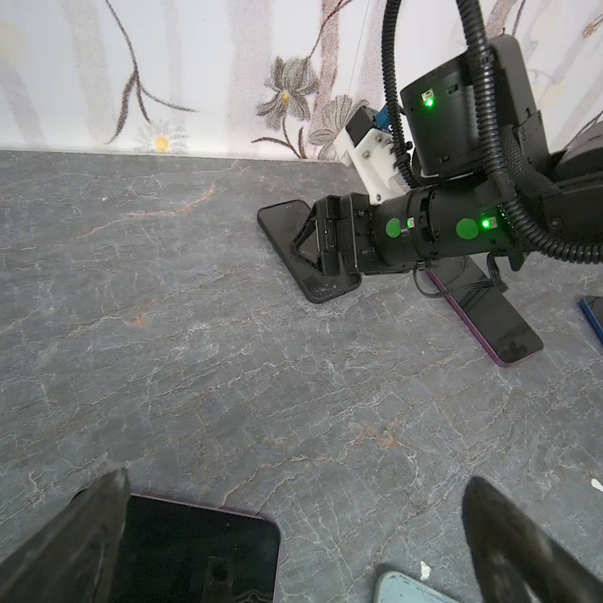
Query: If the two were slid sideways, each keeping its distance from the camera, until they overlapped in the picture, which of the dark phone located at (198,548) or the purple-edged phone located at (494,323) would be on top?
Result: the dark phone
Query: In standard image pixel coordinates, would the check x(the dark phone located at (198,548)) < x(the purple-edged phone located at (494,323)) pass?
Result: yes
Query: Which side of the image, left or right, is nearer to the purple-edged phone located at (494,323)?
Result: right
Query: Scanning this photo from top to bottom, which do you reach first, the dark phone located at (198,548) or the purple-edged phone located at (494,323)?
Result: the purple-edged phone
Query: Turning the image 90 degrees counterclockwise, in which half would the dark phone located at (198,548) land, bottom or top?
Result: bottom
